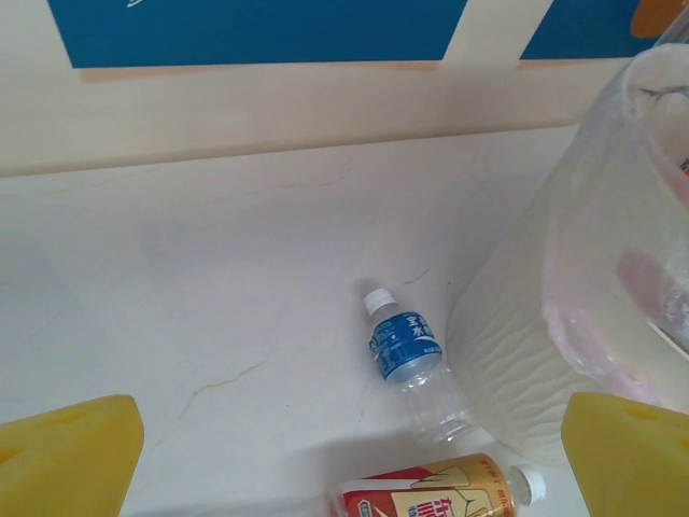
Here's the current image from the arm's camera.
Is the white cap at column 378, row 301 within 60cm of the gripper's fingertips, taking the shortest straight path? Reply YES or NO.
YES

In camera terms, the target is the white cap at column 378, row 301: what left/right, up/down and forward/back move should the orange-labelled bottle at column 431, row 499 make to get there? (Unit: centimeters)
left: 3.2, up: 14.1, forward: 11.7

